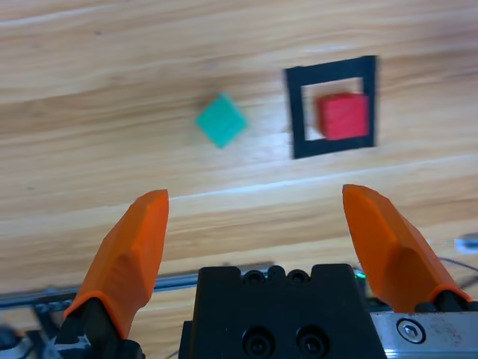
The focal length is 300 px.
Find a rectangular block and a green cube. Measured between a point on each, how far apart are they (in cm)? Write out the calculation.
Rectangular block: at (345, 117), depth ~ 29.6 cm
Green cube: at (221, 120), depth ~ 29.6 cm
Difference across the image ~ 12.5 cm
Depth difference = 29.6 - 29.6 = 0.0 cm
Straight-line distance = sqrt(difference across the image**2 + depth difference**2) = sqrt(12.5**2 + 0.0**2) = 12.5 cm
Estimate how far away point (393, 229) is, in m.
0.096
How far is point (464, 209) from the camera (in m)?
0.381
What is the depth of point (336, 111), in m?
0.294
